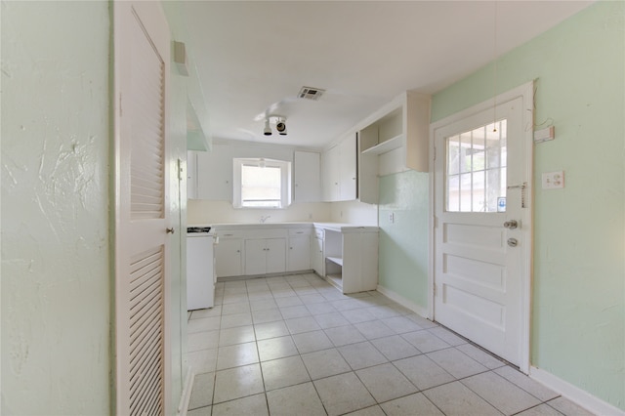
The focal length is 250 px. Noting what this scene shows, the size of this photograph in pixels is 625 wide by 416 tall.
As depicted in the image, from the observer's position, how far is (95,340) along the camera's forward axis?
0.59m

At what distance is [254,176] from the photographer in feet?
16.0

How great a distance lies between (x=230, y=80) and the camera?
2.38m

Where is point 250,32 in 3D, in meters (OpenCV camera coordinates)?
(-0.43, -1.20, 1.74)

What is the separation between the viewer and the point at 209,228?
10.4ft

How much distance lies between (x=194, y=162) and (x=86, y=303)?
4130 millimetres

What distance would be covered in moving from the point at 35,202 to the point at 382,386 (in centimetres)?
200

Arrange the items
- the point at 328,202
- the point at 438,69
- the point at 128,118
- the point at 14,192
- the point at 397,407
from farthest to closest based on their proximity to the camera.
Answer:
the point at 328,202 → the point at 438,69 → the point at 397,407 → the point at 128,118 → the point at 14,192

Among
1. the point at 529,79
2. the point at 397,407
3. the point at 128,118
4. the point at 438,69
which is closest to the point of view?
the point at 128,118

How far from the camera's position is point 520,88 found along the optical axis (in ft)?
6.11

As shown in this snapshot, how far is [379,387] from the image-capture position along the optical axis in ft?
5.58

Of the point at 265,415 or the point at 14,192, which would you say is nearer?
the point at 14,192

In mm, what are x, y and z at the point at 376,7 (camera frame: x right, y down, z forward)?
(381, -1195, 1512)

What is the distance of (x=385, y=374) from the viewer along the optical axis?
1.83 metres

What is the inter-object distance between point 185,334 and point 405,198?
259cm

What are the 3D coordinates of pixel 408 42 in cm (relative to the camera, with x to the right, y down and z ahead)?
(69, -119, 183)

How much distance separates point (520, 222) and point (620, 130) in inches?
28.6

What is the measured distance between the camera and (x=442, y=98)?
8.33 feet

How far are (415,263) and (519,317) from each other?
1092mm

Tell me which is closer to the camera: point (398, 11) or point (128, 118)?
point (128, 118)

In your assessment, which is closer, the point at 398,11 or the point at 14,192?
the point at 14,192

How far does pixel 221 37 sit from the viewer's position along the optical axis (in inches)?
70.4

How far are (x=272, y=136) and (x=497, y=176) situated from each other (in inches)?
125
